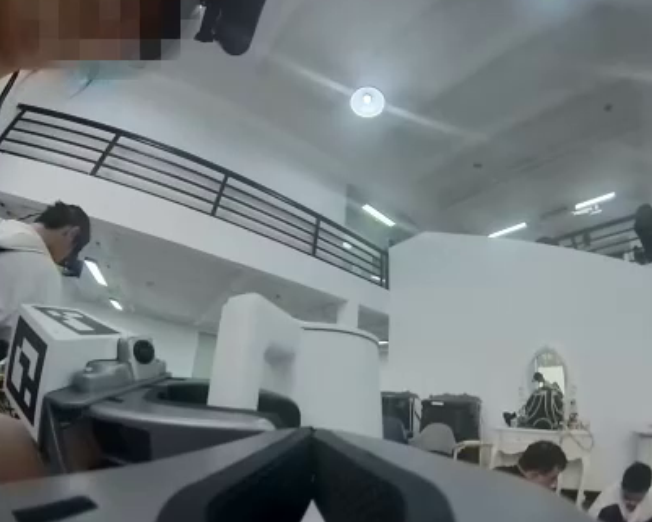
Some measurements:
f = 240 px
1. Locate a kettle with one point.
<299, 361>
